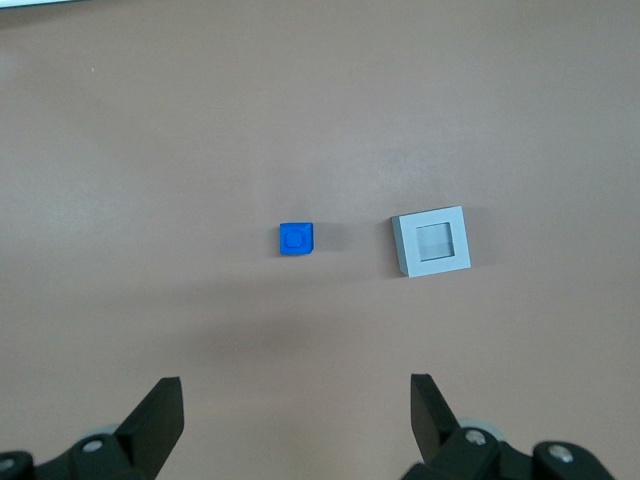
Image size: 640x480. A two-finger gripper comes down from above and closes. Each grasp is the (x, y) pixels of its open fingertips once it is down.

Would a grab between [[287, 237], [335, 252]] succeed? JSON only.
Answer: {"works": false, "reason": "finger_hits_object"}

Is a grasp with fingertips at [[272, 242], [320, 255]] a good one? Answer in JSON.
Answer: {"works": true}

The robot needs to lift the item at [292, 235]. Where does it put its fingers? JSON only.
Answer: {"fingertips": [[275, 238], [318, 237]]}

